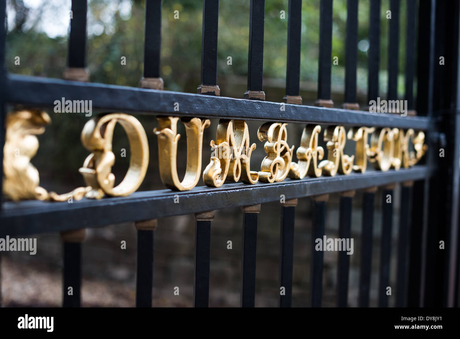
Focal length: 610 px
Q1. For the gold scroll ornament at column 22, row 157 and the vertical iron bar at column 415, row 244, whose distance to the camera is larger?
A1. The vertical iron bar lies farther out.

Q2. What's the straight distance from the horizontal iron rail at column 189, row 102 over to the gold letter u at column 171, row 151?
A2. Roughly 8.9 centimetres.

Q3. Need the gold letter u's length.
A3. 12.5 centimetres or so.

